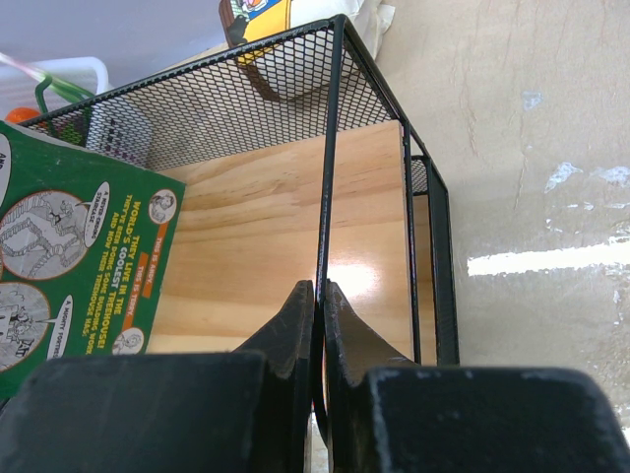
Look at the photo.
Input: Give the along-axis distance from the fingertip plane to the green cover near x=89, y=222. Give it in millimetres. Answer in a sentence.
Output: Looking down the gripper's axis, the fingertips are behind the green cover near x=89, y=222 by 54 millimeters.
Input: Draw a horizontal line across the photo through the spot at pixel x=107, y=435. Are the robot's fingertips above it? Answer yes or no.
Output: Yes.
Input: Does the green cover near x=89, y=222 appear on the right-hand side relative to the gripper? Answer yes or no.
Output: No
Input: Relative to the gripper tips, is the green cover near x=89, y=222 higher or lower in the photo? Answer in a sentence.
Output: In the photo, the green cover near x=89, y=222 appears higher than the gripper tips.
